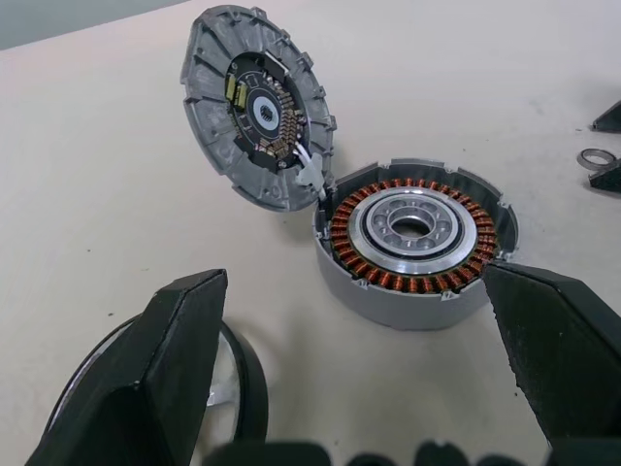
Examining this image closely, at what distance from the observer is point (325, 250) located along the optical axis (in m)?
0.177

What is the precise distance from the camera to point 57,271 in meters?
0.198

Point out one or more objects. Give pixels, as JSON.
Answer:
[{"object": "spoked rotor", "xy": [228, 380]}]

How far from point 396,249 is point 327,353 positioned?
52 millimetres

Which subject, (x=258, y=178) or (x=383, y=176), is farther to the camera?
(x=383, y=176)

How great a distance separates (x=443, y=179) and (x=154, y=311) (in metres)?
0.161

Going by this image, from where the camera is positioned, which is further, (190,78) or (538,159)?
(538,159)

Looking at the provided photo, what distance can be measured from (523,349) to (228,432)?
10.3 cm

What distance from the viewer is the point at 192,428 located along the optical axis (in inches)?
2.99

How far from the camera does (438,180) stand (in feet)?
0.641

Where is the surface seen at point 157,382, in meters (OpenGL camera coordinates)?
(-0.025, -0.023, -0.061)

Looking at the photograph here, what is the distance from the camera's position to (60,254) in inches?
8.07

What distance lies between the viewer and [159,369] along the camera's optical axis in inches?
2.45

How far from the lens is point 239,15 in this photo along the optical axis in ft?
0.513

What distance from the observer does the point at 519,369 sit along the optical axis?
0.280ft

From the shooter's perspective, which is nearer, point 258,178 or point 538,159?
point 258,178

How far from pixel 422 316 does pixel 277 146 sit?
0.095 m

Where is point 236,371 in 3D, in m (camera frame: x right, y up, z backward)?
(-0.023, -0.041, -0.117)
